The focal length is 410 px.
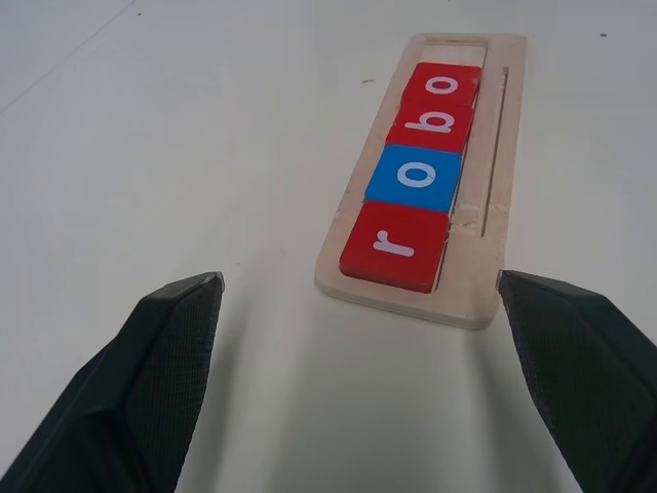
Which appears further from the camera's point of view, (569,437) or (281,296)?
(281,296)

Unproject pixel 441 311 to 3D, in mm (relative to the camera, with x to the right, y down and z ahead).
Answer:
(33, 18, 118)

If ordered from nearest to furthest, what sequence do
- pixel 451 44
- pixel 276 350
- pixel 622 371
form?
pixel 622 371 < pixel 276 350 < pixel 451 44

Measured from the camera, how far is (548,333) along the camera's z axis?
8.1 cm

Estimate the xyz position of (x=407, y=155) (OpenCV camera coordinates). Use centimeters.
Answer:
(3.0, -3.5, 15.1)

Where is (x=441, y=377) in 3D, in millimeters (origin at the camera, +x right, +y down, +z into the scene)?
(33, 37, 116)

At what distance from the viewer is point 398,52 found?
0.216 metres

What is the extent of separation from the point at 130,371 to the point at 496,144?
0.147m

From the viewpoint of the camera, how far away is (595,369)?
2.62 inches

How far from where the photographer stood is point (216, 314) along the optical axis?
0.105 metres

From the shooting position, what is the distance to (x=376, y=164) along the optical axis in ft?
0.511

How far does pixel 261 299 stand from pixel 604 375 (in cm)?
10.1

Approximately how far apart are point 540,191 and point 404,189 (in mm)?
57

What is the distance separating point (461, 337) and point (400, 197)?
0.050 meters

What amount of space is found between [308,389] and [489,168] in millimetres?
101

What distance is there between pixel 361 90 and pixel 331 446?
0.162 metres

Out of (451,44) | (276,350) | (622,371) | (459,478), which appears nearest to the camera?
(622,371)

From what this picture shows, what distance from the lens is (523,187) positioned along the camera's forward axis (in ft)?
0.514

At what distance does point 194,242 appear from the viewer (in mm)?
158

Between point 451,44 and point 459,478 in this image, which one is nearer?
point 459,478

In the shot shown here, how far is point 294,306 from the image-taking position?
0.136m

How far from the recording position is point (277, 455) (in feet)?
0.359

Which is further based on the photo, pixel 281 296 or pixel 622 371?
pixel 281 296
